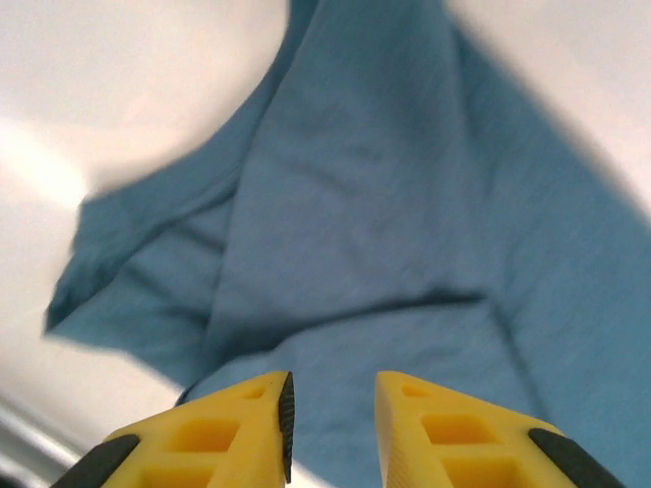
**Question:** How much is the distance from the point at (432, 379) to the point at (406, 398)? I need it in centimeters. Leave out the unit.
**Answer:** 15.2

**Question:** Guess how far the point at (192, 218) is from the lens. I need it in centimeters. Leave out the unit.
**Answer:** 19.7

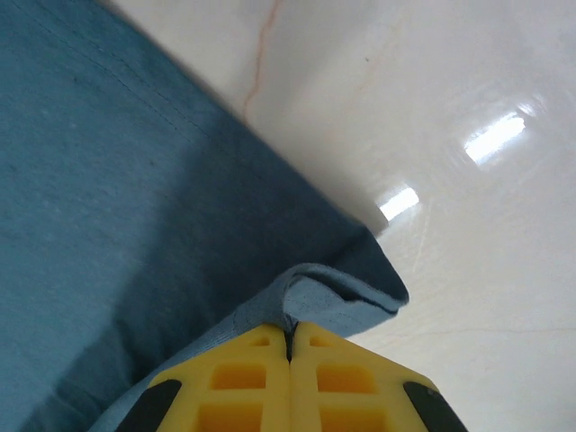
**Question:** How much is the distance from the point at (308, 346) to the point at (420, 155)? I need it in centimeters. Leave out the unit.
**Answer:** 8.8

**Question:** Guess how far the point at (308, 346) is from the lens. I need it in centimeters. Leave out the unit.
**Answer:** 7.6

